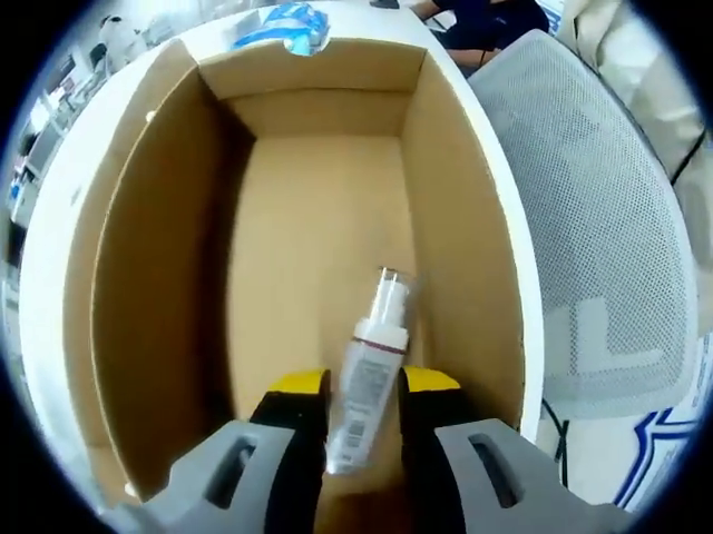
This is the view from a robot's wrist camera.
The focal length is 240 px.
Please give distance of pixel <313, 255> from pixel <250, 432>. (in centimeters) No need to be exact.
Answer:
11
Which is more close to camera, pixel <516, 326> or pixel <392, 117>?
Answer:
pixel <516, 326>
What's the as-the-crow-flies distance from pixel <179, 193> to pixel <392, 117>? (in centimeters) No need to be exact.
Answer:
16
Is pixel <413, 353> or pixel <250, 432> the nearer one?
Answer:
pixel <250, 432>
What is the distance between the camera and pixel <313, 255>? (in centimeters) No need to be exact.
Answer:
15
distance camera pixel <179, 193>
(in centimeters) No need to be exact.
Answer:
10
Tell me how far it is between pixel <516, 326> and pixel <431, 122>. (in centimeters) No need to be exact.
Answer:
11
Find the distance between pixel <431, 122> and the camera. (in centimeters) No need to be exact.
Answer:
11
